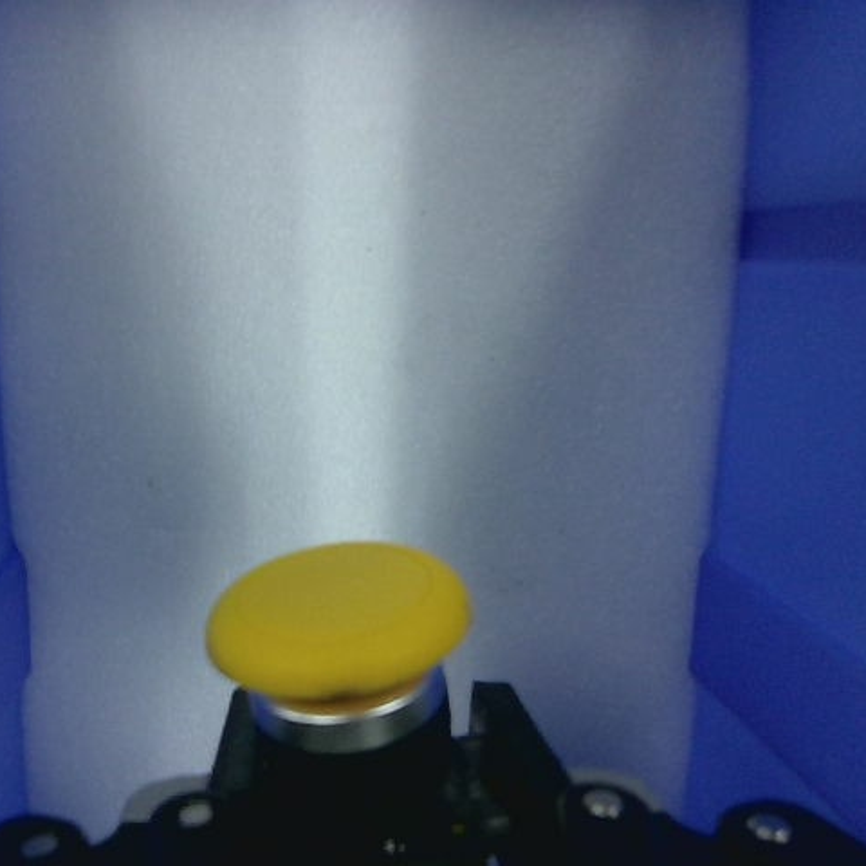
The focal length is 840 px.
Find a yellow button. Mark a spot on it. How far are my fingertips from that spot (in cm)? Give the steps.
Where the fingertips would meet: at (372, 735), depth ≈ 16.0 cm
Yellow button: at (336, 621), depth ≈ 13.2 cm
Forward = object depth - fingertip depth = 13.2 - 16.0 = -2.8 cm
Right of the fingertips ≈ -0.8 cm
Down from the fingertips ≈ -2.8 cm
Straight-line distance = sqrt(forward^2 + right^2 + down^2) = sqrt((-2.8)^2 + (-0.8)^2 + (-2.8)^2) = 4.0 cm
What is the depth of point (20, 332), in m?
0.20
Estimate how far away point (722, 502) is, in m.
0.20
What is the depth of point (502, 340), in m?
0.20
